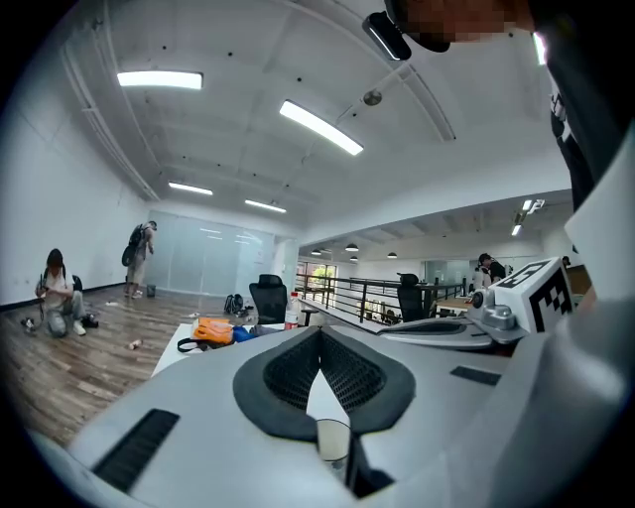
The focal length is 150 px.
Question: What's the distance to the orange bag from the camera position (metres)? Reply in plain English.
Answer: Approximately 0.46 metres.

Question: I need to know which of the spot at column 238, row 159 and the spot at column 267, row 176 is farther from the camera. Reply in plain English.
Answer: The spot at column 267, row 176, it's more distant.

